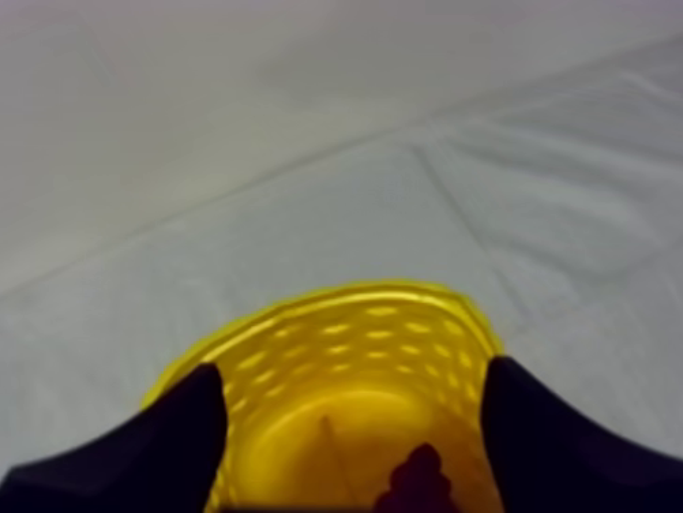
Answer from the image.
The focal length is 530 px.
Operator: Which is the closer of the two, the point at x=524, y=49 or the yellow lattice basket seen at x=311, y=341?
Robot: the yellow lattice basket seen at x=311, y=341
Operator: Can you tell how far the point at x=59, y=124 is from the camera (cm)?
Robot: 34.0 cm
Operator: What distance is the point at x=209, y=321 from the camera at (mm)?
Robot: 381 mm
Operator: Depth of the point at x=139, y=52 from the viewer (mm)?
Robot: 325 mm
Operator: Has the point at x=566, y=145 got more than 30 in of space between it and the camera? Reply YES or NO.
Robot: NO
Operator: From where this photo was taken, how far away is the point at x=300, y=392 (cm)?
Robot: 32.8 cm
